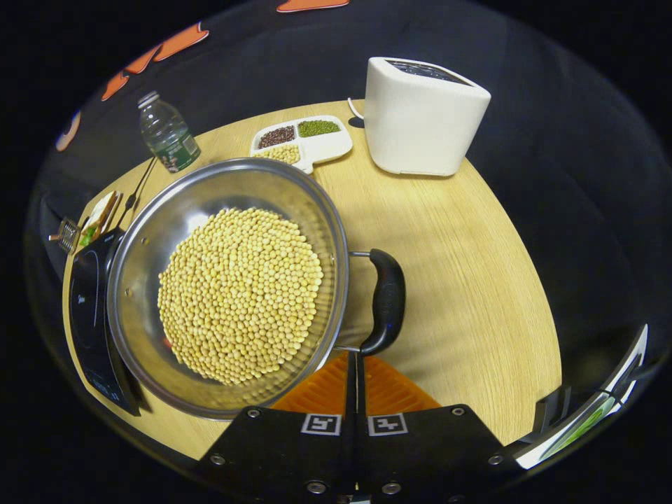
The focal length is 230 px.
Prompt: Who's closer to the camera, the white boxy appliance seen at column 423, row 115 or the spot at pixel column 380, row 386? Use a full sentence.
Response: For the white boxy appliance seen at column 423, row 115 versus the spot at pixel column 380, row 386, closer to the camera is the spot at pixel column 380, row 386.

Prompt: how about the spot at pixel column 516, row 327, is it farther than 0.1 m from the camera
Answer yes or no.
Response: Yes.

Prompt: What's farther from the viewpoint: the spot at pixel column 373, row 173 or the spot at pixel column 321, row 267? Use a full sentence.
Response: Of the spot at pixel column 373, row 173 and the spot at pixel column 321, row 267, the more remote from the camera is the spot at pixel column 373, row 173.

Prompt: Depth to the spot at pixel column 423, row 137, please. Use a full sentence.
Response: Seen from the camera, the spot at pixel column 423, row 137 lies at a depth of 0.195 m.

Prompt: Find the distance between the spot at pixel column 541, row 304 and the camera. Use a full sentence.
Response: The camera is separated from the spot at pixel column 541, row 304 by 0.169 m.

Prompt: From the camera, how far is the spot at pixel column 296, row 318? Use a full sentence.
Response: The spot at pixel column 296, row 318 is at a depth of 0.183 m.

